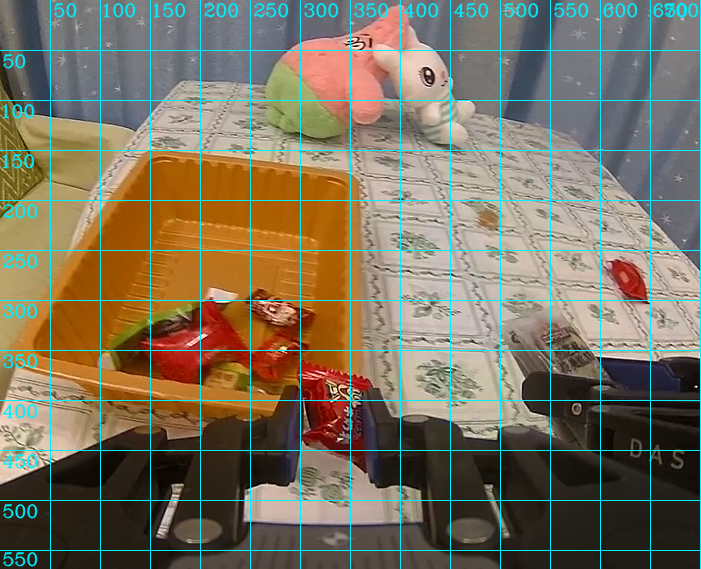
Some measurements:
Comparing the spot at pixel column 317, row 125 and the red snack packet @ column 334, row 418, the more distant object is the spot at pixel column 317, row 125.
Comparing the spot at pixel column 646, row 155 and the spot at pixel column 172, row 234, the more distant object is the spot at pixel column 646, row 155.
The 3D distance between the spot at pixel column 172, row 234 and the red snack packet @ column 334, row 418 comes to 0.347 metres.
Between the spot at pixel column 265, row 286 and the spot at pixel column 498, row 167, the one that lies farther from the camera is the spot at pixel column 498, row 167.
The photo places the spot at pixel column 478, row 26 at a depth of 0.778 metres.
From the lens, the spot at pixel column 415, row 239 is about 0.495 metres away.
